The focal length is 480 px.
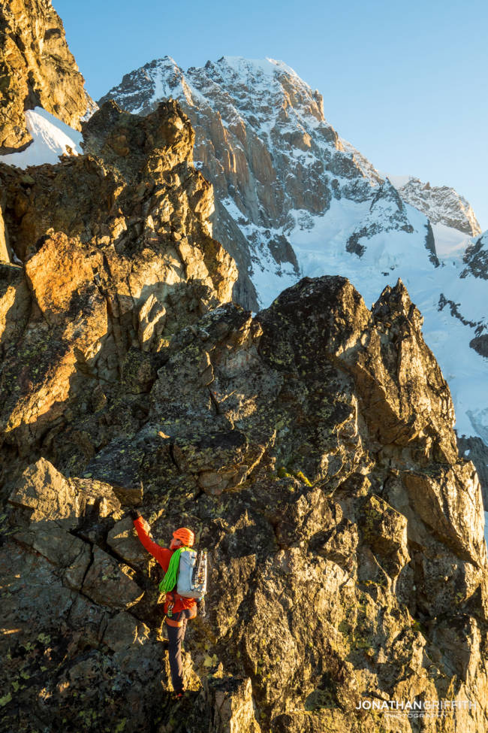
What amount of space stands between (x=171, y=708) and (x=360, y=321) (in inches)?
451

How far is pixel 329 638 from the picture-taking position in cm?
1048

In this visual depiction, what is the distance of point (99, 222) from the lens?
1855cm

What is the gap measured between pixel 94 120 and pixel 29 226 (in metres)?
8.48

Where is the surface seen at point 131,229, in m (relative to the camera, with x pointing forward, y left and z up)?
(18.50, 4.35, 5.30)

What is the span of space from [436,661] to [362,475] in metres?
4.75

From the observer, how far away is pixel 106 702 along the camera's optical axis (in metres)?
7.93

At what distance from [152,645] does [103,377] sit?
808 centimetres

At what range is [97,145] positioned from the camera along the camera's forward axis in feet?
73.8

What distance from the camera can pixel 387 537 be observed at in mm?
12461

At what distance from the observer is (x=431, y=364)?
55.4ft

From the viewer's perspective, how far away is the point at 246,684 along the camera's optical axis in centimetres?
814

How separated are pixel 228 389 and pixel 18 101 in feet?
66.9

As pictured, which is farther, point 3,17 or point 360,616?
point 3,17

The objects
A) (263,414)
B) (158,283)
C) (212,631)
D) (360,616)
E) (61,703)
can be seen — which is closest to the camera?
(61,703)

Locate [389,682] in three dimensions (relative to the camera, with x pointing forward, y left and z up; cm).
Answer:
(1066, -325, -705)

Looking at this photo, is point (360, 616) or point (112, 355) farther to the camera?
point (112, 355)

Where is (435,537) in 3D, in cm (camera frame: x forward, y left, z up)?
(1368, -548, -491)

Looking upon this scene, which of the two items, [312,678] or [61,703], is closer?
[61,703]

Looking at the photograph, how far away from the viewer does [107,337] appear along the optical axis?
15305 mm

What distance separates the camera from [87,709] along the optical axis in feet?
25.5

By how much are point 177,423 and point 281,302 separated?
5.80 m

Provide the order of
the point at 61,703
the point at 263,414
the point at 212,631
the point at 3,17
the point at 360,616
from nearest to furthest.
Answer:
the point at 61,703 < the point at 212,631 < the point at 360,616 < the point at 263,414 < the point at 3,17
